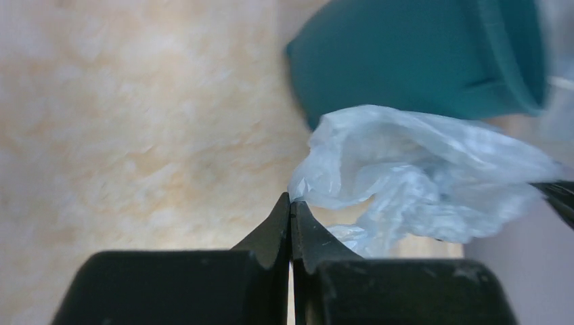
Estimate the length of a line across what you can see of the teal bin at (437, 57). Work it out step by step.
Real span ≈ 32.5 cm
Edges: (290, 66), (543, 51)
Span in the image = √((543 - 290)² + (66 - 51)²) = 253 px
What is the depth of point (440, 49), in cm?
26.0
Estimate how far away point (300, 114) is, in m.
0.458
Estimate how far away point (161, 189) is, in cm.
31.6
